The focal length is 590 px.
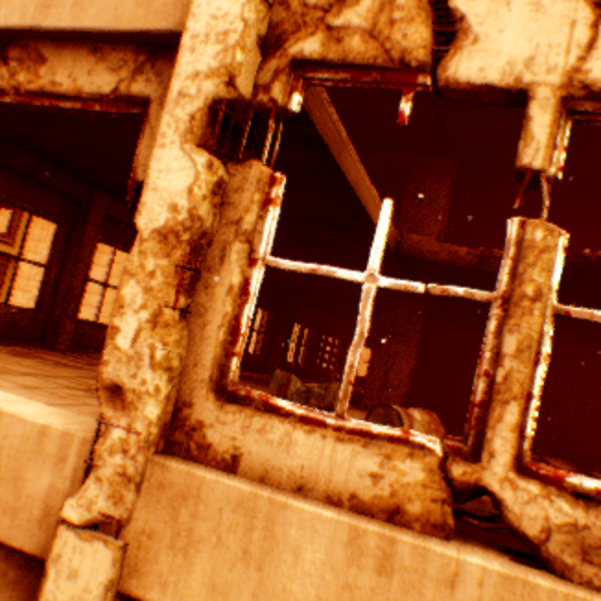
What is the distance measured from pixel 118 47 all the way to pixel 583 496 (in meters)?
3.56

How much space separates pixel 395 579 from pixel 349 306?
15.7 meters

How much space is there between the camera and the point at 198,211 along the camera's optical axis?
309cm

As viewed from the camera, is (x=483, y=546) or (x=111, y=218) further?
(x=111, y=218)

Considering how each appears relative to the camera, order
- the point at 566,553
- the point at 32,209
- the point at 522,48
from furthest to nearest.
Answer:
the point at 32,209
the point at 522,48
the point at 566,553

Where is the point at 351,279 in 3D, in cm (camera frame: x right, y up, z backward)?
(26, 11, -308)

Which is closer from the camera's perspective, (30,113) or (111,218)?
(30,113)

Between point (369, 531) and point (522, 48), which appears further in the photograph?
point (522, 48)

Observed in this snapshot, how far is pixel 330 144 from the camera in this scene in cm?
549

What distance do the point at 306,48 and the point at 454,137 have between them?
30.3 feet

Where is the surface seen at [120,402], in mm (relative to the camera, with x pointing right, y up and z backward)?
(-953, -540, -3091)

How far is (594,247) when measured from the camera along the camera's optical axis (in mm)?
16493

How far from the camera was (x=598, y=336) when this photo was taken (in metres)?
13.3

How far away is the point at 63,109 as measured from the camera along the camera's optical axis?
12.5ft

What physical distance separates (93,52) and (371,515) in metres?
3.21

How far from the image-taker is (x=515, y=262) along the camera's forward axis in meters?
2.82

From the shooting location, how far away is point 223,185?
3.24 meters

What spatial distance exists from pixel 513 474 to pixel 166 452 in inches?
67.4

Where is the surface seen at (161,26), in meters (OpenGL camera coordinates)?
(-0.82, 1.60, -3.41)

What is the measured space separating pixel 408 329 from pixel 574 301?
3.45 meters

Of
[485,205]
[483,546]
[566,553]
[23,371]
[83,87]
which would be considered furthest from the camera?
[485,205]

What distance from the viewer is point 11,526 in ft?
10.4

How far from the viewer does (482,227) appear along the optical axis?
17.4 meters
